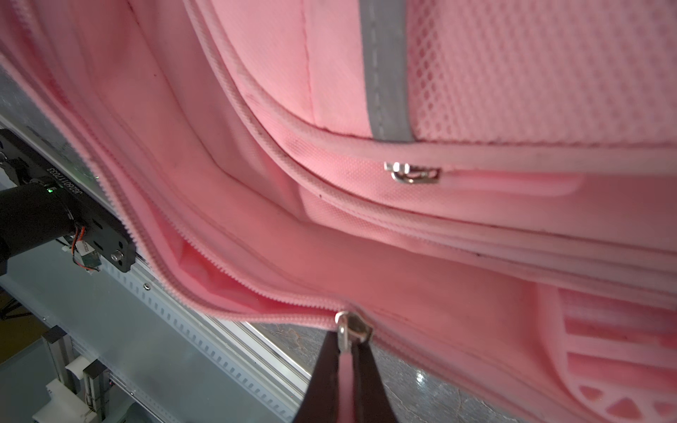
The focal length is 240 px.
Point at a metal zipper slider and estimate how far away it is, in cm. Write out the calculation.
Location: (353, 331)
Edge pixels: (337, 332), (372, 328)
Span in the image = sqrt((372 - 337)^2 + (332 - 328)^2) = 35 px
Real span ≈ 1.2 cm
Distance = focal length * real span / span in the image = 240 * 1.2 / 35 = 8.2 cm
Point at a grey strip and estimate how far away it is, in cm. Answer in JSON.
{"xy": [389, 60], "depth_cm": 5.1}
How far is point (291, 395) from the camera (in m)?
0.293
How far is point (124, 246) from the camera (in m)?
0.273
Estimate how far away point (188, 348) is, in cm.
34.2
